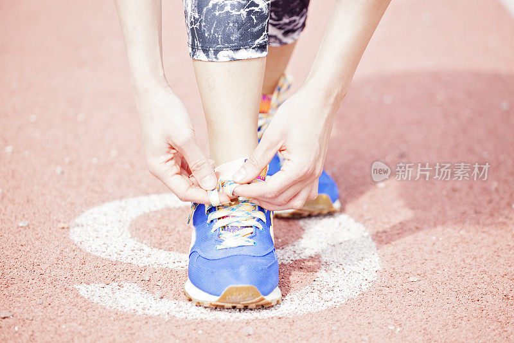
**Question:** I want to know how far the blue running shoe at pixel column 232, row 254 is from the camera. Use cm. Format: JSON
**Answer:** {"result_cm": 81.0}

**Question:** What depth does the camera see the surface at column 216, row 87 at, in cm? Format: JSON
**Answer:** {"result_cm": 82.4}

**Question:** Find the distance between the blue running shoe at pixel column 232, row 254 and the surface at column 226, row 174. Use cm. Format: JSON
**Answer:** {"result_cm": 8.7}

